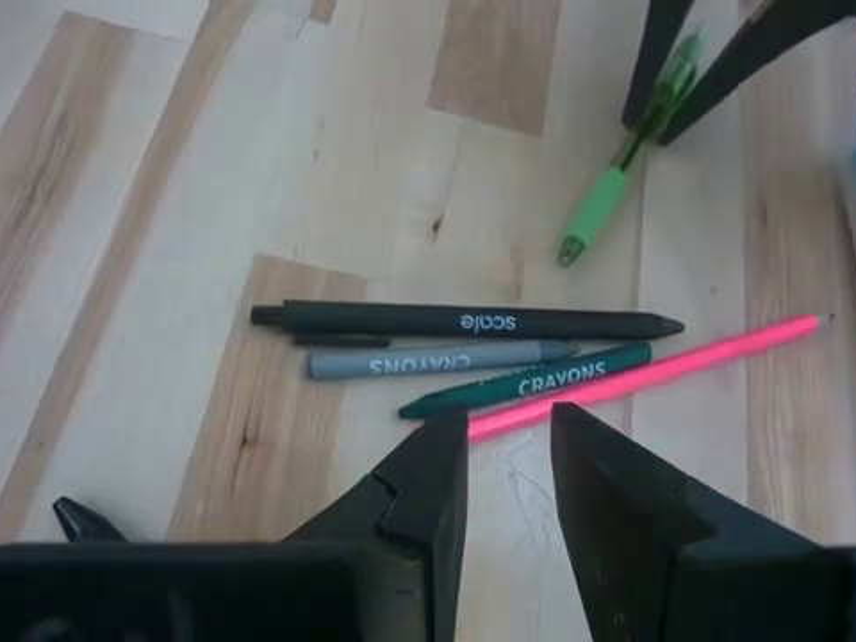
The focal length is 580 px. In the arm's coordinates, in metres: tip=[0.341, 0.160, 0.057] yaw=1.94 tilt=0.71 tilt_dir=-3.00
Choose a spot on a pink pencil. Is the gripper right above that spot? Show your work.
Pink pencil: pixel (650, 378)
Where the gripper would land: (441, 464)
Gap right in the picture ≈ 0.072 m
Gap up in the picture ≈ 0.030 m
Picture right, in the arm's axes = (cos(yaw), sin(yaw)) = (cos(1.94), sin(1.94)) = (-0.361, 0.933)
Picture up, in the arm's axes = (-sin(yaw), cos(yaw)) = (-0.933, -0.361)
Move = gap right · picture right + gap up · picture up = 0.072 · (-0.361, 0.933) + 0.030 · (-0.933, -0.361) = (-0.054, 0.056) m
Target = tip + move = (0.341, 0.160) + (-0.054, 0.056) = (0.287, 0.216) m
Length of the move = √((-0.054)² + 0.056²) = 0.078 m
Lined up (within 0.02 m)? 0.078 ≥ 0.02, so no
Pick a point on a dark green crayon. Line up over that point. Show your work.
Dark green crayon: pixel (543, 378)
Where the gripper would land: (441, 464)
Gap right in the picture ≈ 0.032 m
Gap up in the picture ≈ 0.027 m
Picture right, in the arm's axes = (cos(yaw), sin(yaw)) = (cos(1.94), sin(1.94)) = (-0.361, 0.933)
Picture up, in the arm's axes = (-sin(yaw), cos(yaw)) = (-0.933, -0.361)
Move = gap right · picture right + gap up · picture up = 0.032 · (-0.361, 0.933) + 0.027 · (-0.933, -0.361) = (-0.037, 0.020) m
Target = tip + move = (0.341, 0.160) + (-0.037, 0.020) = (0.304, 0.180) m
Length of the move = √((-0.037)² + 0.020²) = 0.042 m
Lined up before moving (within 0.02 m)? 0.042 ≥ 0.02, so no
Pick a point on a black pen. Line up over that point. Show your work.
Black pen: pixel (462, 321)
Where the gripper would land: (441, 464)
Gap right in the picture ≈ 0.005 m
Gap up in the picture ≈ 0.044 m
Picture right, in the arm's axes = (cos(yaw), sin(yaw)) = (cos(1.94), sin(1.94)) = (-0.361, 0.933)
Picture up, in the arm's axes = (-sin(yaw), cos(yaw)) = (-0.933, -0.361)
Move = gap right · picture right + gap up · picture up = 0.005 · (-0.361, 0.933) + 0.044 · (-0.933, -0.361) = (-0.043, -0.011) m
Target = tip + move = (0.341, 0.160) + (-0.043, -0.011) = (0.298, 0.149) m
Length of the move = √((-0.043)² + (-0.011)²) = 0.044 m
Lined up before moving (within 0.02 m)? 0.044 ≥ 0.02, so no
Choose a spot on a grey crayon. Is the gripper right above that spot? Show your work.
Grey crayon: pixel (416, 362)
Where the gripper would land: (441, 464)
Gap right in the picture ≈ -0.010 m
Gap up in the picture ≈ 0.031 m
Picture right, in the arm's axes = (cos(yaw), sin(yaw)) = (cos(1.94), sin(1.94)) = (-0.361, 0.933)
Picture up, in the arm's axes = (-sin(yaw), cos(yaw)) = (-0.933, -0.361)
Move = gap right · picture right + gap up · picture up = -0.010 · (-0.361, 0.933) + 0.031 · (-0.933, -0.361) = (-0.025, -0.021) m
Target = tip + move = (0.341, 0.160) + (-0.025, -0.021) = (0.316, 0.139) m
Length of the move = √((-0.025)² + (-0.021)²) = 0.033 m
Lined up (within 0.02 m)? 0.033 ≥ 0.02, so no
